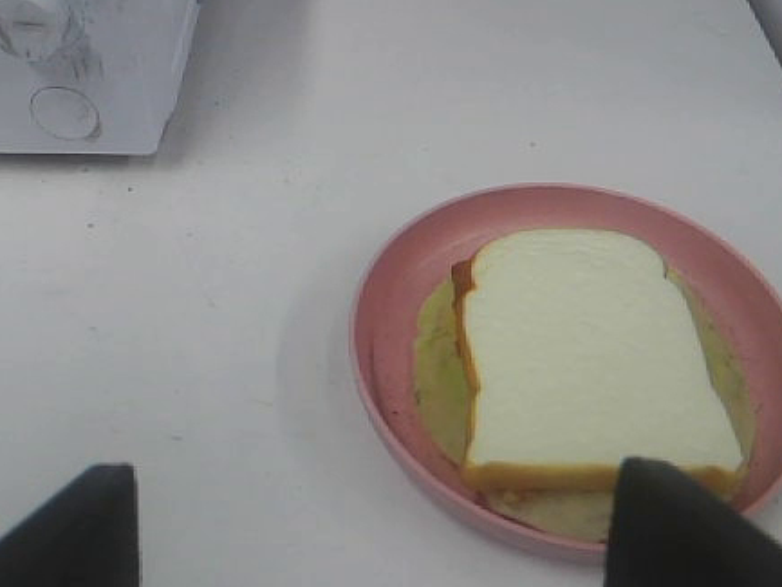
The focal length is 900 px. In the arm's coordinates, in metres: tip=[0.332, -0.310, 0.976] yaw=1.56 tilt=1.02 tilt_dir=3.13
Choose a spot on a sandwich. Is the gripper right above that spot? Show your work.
Sandwich: at (591, 356)
Going straight down, the gripper lands: below the image
Offset right in the image ≈ 0.099 m
Offset up in the image ≈ 0.162 m
Image right, in the arm's axes = (cos(yaw), sin(yaw)) = (cos(1.56), sin(1.56)) = (0.011, 1.000)
Image up, in the arm's axes = (-sin(yaw), cos(yaw)) = (-1.000, 0.011)
Move = offset right * image right + offset up * image up = 0.099 * (0.011, 1.000) + 0.162 * (-1.000, 0.011) = (-0.161, 0.101) m
Target = tip + move = (0.332, -0.310) + (-0.161, 0.101) = (0.171, -0.209) m
Length of the move = sqrt((-0.161)^2 + 0.101^2) = 0.190 m
Lined up (within 0.02 m)? 0.190 >= 0.02, so no
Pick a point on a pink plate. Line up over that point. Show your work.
Pink plate: at (385, 318)
Going straight down, the gripper lands: below the image
Offset right in the image ≈ 0.014 m
Offset up in the image ≈ 0.212 m
Image right, in the arm's axes = (cos(yaw), sin(yaw)) = (cos(1.56), sin(1.56)) = (0.011, 1.000)
Image up, in the arm's axes = (-sin(yaw), cos(yaw)) = (-1.000, 0.011)
Move = offset right * image right + offset up * image up = 0.014 * (0.011, 1.000) + 0.212 * (-1.000, 0.011) = (-0.212, 0.016) m
Target = tip + move = (0.332, -0.310) + (-0.212, 0.016) = (0.120, -0.294) m
Length of the move = sqrt((-0.212)^2 + 0.016^2) = 0.213 m
Lined up before the move (within 0.02 m)? 0.213 >= 0.02, so no
